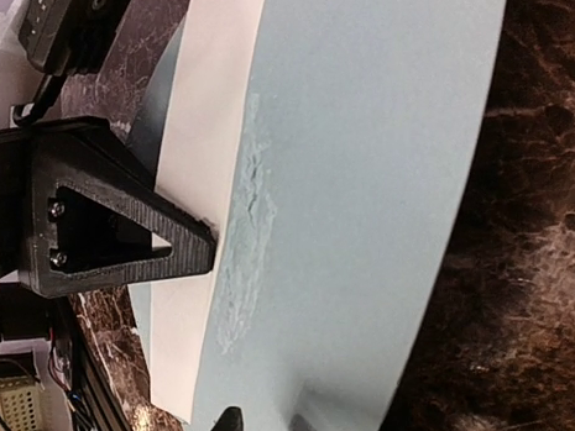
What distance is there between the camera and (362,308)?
98 millimetres

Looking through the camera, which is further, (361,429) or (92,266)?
(92,266)

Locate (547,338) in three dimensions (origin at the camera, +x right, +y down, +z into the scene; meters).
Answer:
(0.052, 0.025, 0.072)

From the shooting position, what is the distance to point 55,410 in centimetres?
49.0

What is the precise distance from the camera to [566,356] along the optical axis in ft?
0.225

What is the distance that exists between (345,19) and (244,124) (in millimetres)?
52

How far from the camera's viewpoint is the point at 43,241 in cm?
14.9

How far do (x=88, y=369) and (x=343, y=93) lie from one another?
32.9cm

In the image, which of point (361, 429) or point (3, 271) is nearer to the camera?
point (361, 429)

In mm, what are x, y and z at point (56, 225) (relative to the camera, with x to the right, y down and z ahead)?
(-89, 4, 147)

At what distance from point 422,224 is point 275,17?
84 mm

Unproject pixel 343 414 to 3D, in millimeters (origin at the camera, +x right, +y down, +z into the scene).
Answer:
(14, 52, 102)

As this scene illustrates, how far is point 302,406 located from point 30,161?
0.423 feet

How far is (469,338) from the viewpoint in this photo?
8.6cm

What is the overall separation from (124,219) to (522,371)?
0.156 metres

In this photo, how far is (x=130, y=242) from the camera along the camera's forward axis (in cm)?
17.0

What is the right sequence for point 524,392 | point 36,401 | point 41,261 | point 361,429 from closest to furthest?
point 524,392, point 361,429, point 41,261, point 36,401

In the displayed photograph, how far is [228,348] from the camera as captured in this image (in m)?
0.147

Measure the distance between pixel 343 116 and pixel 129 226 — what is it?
109mm

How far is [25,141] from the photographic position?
0.138m

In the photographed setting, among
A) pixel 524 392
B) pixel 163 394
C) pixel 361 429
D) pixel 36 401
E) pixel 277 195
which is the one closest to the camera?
pixel 524 392

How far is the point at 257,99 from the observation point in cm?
13.4

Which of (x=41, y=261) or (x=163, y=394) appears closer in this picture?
(x=41, y=261)
